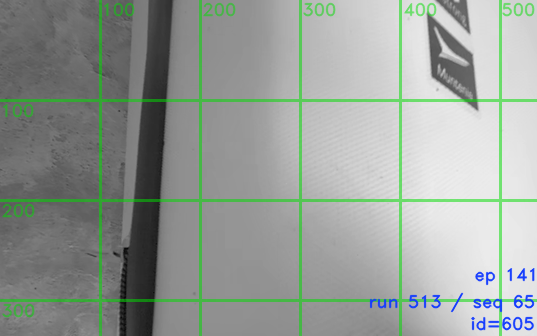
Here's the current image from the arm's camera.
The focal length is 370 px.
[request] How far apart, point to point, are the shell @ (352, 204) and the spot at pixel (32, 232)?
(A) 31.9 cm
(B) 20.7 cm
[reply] (B)
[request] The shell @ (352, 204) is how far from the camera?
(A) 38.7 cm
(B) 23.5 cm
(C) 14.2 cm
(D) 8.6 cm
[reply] (D)
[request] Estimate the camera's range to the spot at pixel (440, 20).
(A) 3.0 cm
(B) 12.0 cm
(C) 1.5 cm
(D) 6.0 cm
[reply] (B)
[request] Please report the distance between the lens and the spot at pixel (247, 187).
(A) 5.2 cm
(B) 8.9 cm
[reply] (B)
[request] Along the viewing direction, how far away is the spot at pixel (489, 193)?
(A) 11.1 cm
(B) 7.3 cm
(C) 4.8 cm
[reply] (A)
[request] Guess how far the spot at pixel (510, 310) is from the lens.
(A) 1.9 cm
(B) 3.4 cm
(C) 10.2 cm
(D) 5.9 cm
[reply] (C)
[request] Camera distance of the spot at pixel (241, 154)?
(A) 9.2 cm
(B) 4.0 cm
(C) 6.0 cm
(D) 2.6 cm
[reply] (A)
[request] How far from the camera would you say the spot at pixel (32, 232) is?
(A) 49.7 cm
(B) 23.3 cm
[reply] (B)
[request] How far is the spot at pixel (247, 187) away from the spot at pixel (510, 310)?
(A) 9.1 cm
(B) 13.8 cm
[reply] (A)
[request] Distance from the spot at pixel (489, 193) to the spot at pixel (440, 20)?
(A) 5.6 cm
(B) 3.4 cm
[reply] (A)
